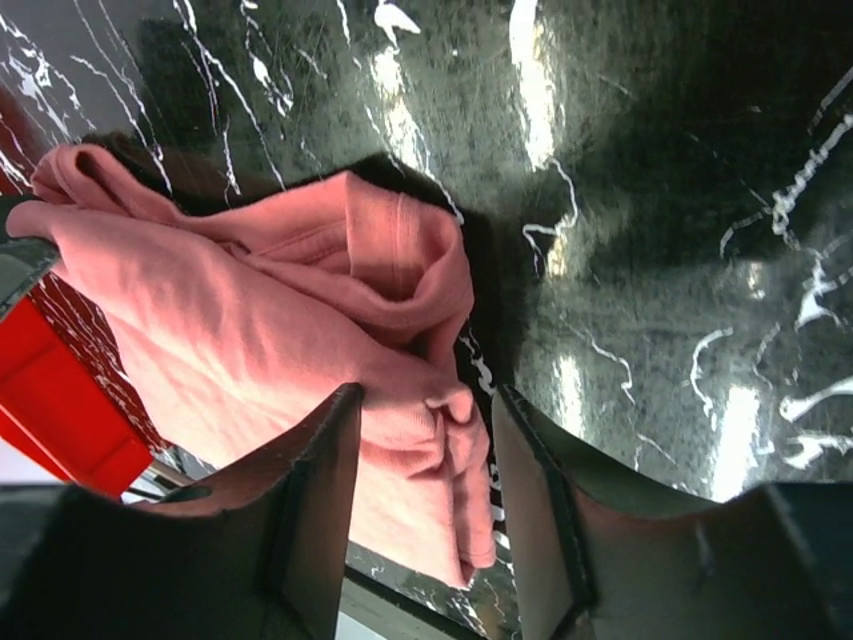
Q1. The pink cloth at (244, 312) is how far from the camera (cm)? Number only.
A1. 18.3

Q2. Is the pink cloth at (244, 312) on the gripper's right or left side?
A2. left

